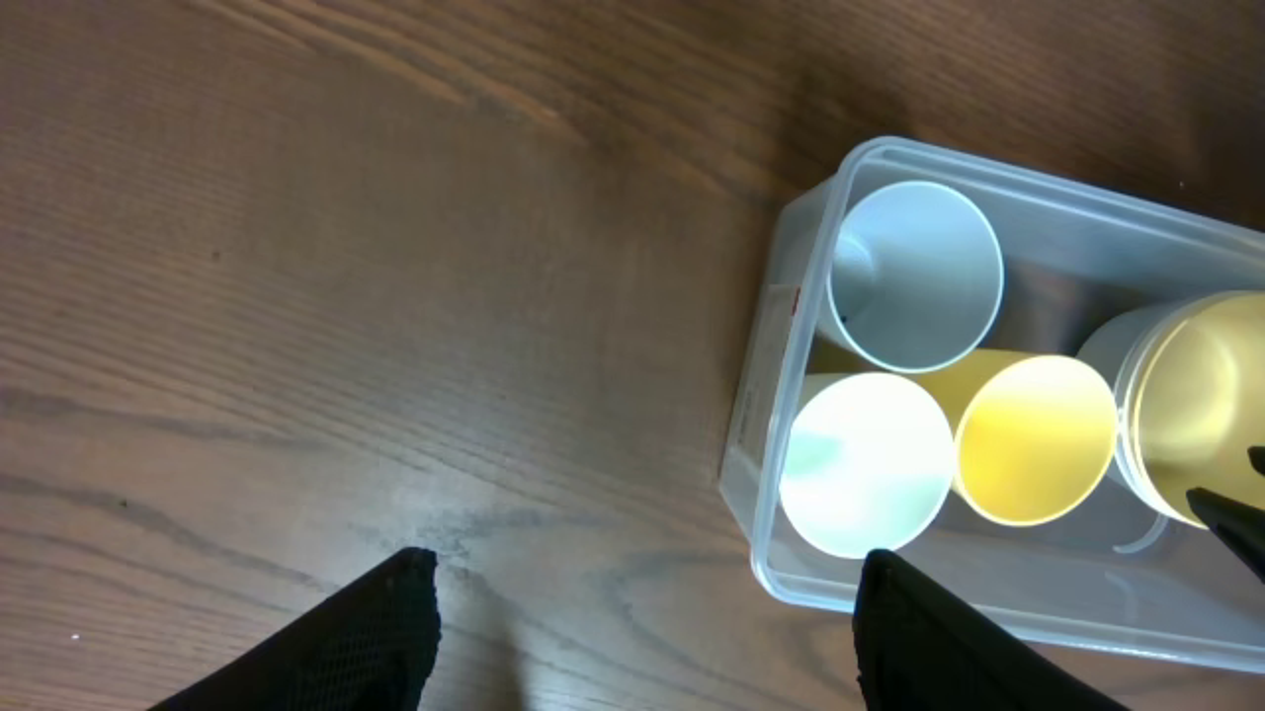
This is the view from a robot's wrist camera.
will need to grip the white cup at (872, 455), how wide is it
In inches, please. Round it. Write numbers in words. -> three inches
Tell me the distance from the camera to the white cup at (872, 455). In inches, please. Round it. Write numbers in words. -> ten inches
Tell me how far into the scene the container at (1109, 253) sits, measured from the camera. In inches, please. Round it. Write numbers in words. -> twelve inches
